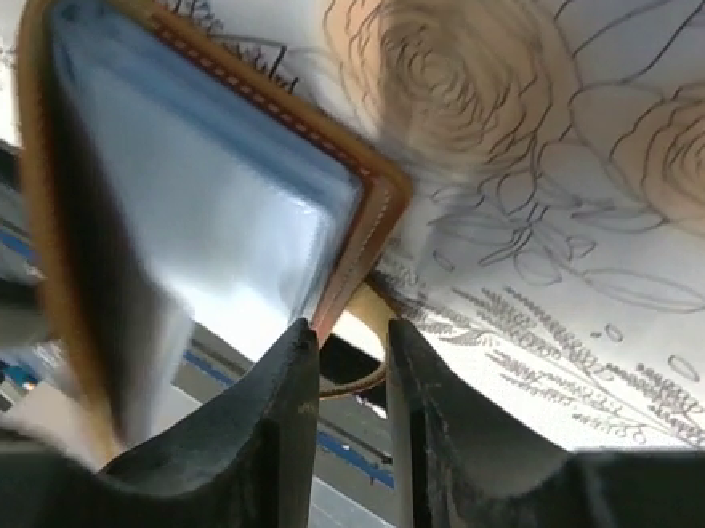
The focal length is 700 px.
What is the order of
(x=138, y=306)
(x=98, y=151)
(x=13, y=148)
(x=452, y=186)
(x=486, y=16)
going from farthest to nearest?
(x=13, y=148)
(x=138, y=306)
(x=98, y=151)
(x=452, y=186)
(x=486, y=16)

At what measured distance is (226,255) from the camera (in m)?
0.149

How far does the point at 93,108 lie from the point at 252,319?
0.059 meters

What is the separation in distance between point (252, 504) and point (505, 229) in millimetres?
71

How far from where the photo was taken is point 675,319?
0.377 ft

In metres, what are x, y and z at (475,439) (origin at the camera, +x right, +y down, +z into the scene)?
(0.015, 0.021, 0.085)

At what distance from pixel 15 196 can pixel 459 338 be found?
0.627 feet

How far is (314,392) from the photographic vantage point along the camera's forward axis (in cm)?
13.9

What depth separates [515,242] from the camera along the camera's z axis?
12.2 cm

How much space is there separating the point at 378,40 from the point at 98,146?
2.69 inches

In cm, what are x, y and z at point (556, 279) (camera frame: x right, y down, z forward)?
(3.6, 0.3, 12.3)

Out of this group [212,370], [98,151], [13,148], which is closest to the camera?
[98,151]

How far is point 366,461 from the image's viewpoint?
27.3cm

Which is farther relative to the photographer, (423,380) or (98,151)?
(98,151)

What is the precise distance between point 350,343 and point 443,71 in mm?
109

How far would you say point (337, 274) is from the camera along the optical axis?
141 millimetres

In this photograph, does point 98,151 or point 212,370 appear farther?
point 212,370

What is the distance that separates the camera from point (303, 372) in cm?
11.8

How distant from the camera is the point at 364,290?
0.162 m

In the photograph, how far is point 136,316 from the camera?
172 millimetres

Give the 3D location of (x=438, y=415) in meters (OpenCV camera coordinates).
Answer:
(0.011, 0.020, 0.093)

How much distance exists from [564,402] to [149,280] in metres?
0.102
